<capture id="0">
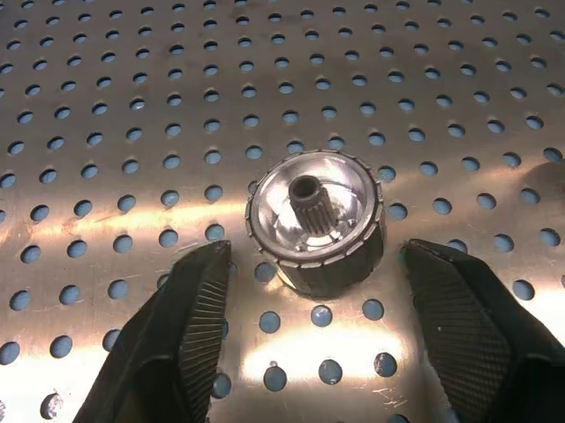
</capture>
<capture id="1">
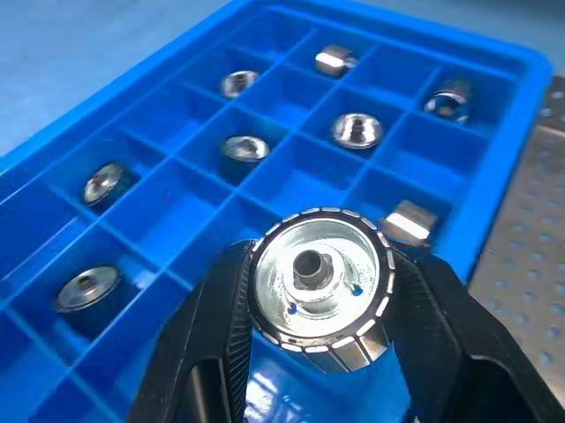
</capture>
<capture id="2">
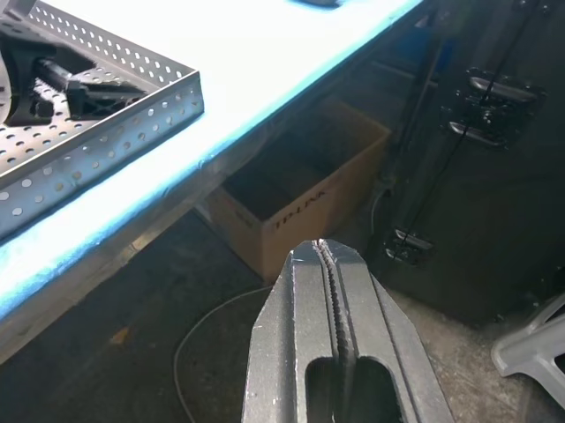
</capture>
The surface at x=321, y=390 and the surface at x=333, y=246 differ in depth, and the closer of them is the surface at x=321, y=390.
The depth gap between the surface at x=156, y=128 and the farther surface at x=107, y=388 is 52.0 centimeters.
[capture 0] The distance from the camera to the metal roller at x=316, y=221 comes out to 9.0 centimeters.
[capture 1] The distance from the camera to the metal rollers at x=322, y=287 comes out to 8.2 centimeters.
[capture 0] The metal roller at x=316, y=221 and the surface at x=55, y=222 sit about 9.8 centimeters from each other.
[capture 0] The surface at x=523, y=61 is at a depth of 15.0 centimeters.
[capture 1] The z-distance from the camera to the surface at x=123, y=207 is 18.9 centimeters.
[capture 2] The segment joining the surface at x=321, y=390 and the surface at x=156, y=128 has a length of 28.1 centimeters.
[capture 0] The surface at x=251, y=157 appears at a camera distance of 13.5 centimeters.
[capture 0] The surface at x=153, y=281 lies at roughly 11.4 centimeters from the camera.
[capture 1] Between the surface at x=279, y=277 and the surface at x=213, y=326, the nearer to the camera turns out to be the surface at x=213, y=326.
